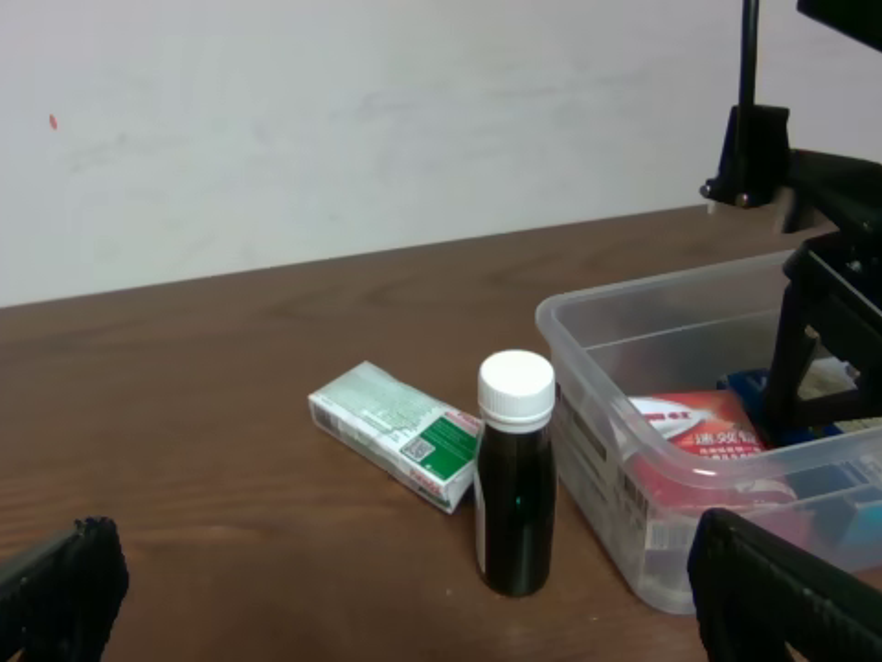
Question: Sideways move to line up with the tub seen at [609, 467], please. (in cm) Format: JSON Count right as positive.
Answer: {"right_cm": 9}

